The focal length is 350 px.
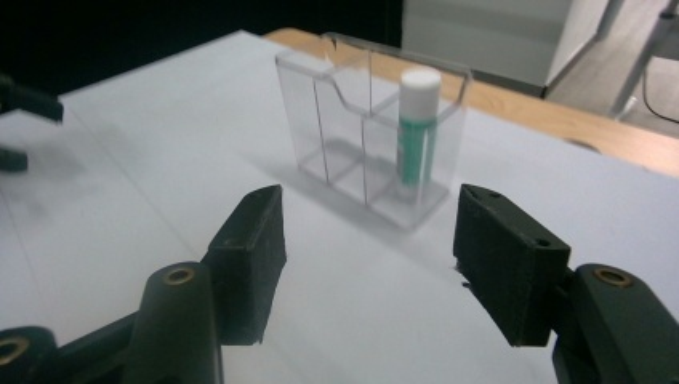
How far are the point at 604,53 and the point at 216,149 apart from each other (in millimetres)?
2091

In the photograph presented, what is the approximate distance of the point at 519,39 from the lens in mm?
1389

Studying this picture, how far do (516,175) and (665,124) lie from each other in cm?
144.9

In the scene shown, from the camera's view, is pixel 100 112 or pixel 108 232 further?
pixel 100 112

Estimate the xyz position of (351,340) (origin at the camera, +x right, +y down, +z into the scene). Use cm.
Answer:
(0.7, 8.6, 20.0)

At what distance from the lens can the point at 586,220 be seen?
250 mm

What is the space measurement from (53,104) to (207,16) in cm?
83.7

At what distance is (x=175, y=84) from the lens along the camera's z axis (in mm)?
474

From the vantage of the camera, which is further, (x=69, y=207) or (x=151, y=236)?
(x=69, y=207)

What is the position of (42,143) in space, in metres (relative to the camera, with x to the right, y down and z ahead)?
(-0.331, -0.054, 0.386)

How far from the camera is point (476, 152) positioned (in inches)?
12.39

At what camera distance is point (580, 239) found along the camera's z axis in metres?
0.238

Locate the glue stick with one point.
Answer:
(417, 127)

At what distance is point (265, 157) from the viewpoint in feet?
1.104

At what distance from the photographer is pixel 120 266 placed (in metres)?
0.253

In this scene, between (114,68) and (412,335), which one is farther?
(114,68)

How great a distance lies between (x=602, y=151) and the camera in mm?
328

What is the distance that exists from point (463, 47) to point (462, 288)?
5.268 feet
